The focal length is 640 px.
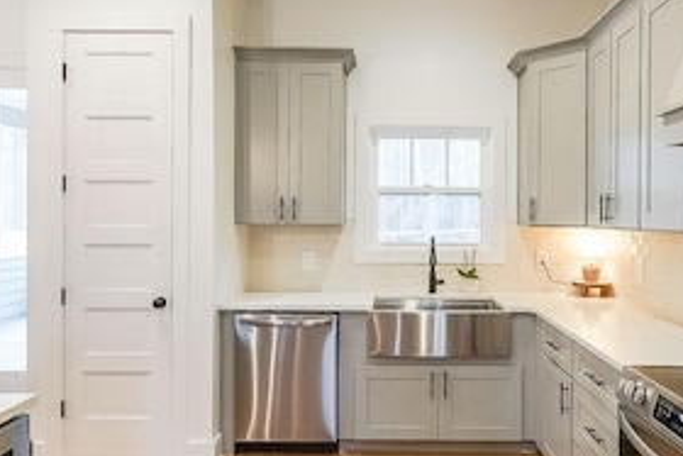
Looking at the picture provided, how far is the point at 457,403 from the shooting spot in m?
3.76

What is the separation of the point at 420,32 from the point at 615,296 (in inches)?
87.4

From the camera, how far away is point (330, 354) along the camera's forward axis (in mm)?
3812

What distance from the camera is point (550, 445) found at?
11.0 feet

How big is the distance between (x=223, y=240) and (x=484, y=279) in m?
1.81

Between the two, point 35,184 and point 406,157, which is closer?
point 35,184

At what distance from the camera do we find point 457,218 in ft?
14.8

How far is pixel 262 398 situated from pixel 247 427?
20cm

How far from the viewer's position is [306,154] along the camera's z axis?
420cm

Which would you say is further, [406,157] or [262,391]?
[406,157]

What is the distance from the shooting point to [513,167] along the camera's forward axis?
14.5ft

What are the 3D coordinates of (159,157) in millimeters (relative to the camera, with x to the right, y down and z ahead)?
(-1007, -399, 3759)

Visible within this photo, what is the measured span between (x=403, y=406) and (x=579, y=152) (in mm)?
1820

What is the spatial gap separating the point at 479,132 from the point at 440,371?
5.71 ft

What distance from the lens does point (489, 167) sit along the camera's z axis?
447 cm

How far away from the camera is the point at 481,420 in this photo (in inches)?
147

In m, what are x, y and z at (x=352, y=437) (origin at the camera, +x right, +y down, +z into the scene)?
(0.08, 1.26, 3.84)

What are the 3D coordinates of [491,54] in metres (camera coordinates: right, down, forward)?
(1.07, -1.21, 4.44)

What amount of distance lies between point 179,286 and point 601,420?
2367 millimetres

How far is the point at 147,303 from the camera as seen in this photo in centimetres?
377

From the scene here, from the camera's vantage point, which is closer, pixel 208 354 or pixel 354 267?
pixel 208 354
